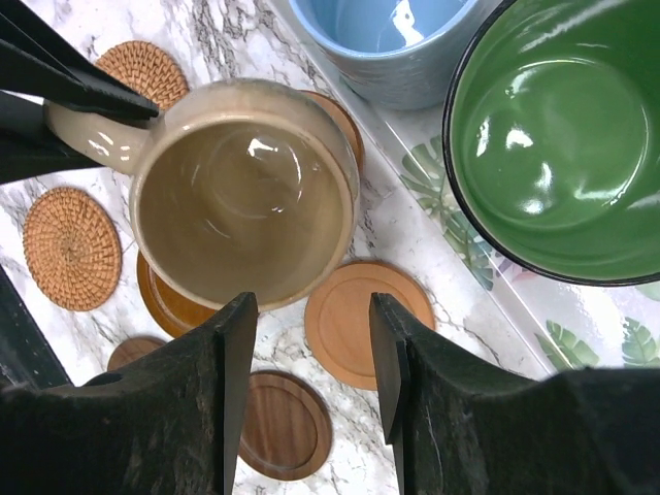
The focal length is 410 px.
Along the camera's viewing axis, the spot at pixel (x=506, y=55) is 19.4 centimetres out.
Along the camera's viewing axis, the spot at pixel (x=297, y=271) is 18.5 centimetres out.
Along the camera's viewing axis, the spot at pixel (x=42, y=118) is 16.0 centimetres out.
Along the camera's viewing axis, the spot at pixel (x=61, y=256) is 35.1 centimetres out.
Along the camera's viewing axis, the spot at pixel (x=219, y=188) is 19.9 centimetres out.
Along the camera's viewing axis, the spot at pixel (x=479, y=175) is 23.0 centimetres out.
